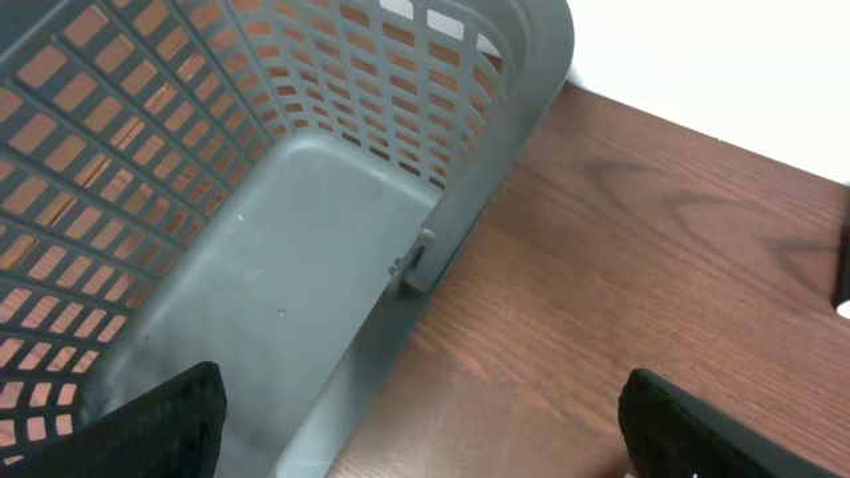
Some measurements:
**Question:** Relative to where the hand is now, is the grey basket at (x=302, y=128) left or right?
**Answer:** Going by the photo, left.

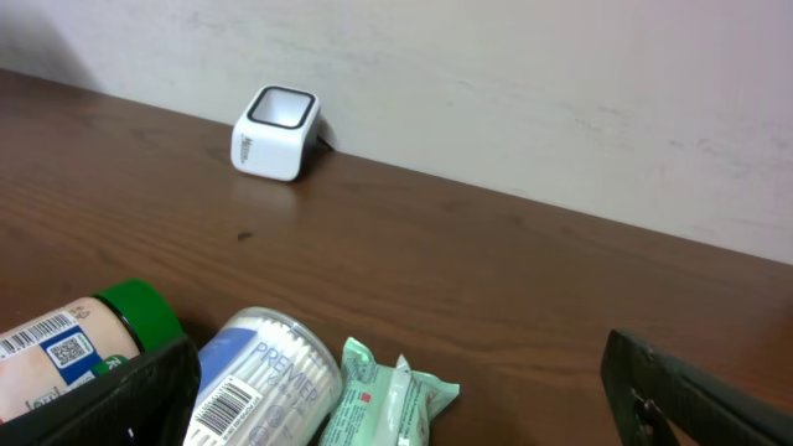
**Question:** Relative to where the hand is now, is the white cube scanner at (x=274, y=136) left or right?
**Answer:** Going by the photo, left.

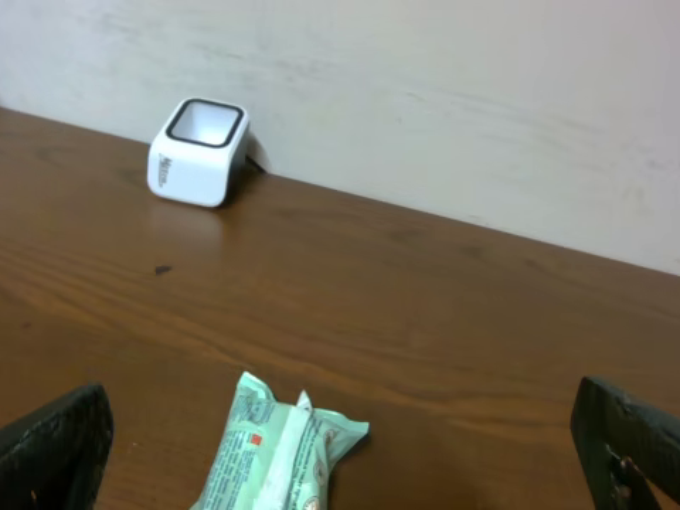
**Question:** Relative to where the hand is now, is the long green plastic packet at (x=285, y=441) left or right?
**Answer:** Going by the photo, left.

